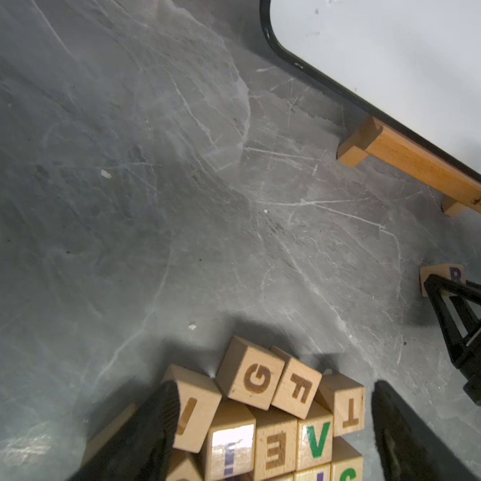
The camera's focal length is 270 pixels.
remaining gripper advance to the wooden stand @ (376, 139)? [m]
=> 0.14 m
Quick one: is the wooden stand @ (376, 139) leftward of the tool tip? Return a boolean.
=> False
